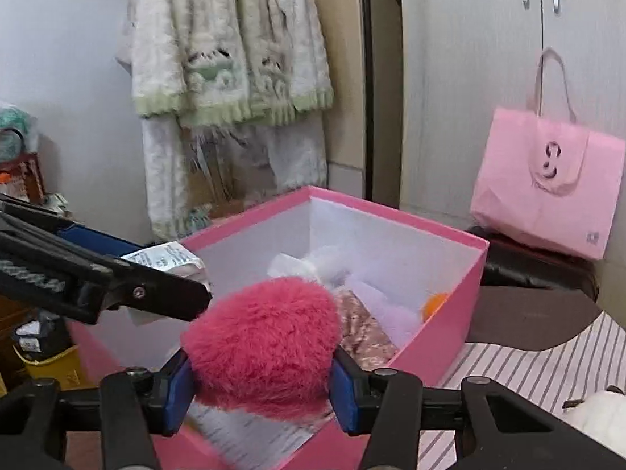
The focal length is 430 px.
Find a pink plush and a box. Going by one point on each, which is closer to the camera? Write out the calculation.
Pink plush: at (260, 351), depth ≈ 12.5 cm
Box: at (412, 259), depth ≈ 38.6 cm
Compare the depths: 12.5 < 38.6
Closer: pink plush
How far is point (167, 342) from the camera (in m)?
0.364
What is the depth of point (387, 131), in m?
1.264
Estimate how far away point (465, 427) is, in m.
0.075
